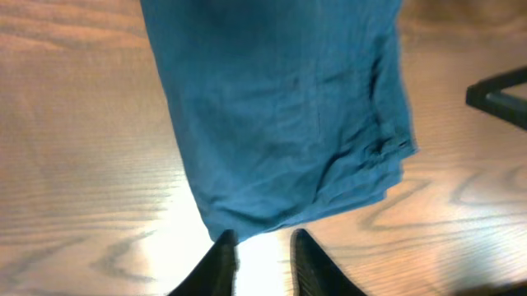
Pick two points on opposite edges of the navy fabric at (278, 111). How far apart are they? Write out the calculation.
Real span ≈ 27.3 cm
Opposite edges: (172, 122), (405, 98)
Span in the image = √((405 − 172)² + (122 − 98)²) = 234 px
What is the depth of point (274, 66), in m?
0.277
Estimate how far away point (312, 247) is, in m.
0.079
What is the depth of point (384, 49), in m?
0.309
